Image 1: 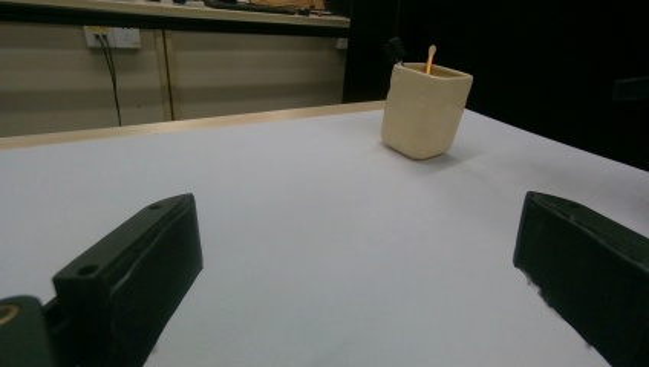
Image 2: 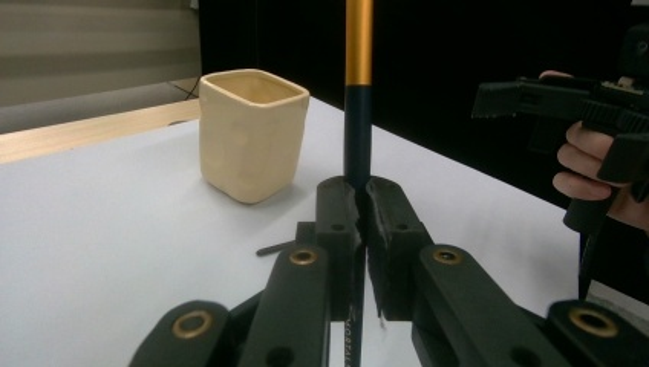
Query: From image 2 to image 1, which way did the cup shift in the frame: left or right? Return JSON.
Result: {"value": "right"}
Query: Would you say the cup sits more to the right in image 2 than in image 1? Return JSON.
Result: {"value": "no"}
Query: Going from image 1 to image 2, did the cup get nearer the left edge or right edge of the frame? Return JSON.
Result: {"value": "left edge"}
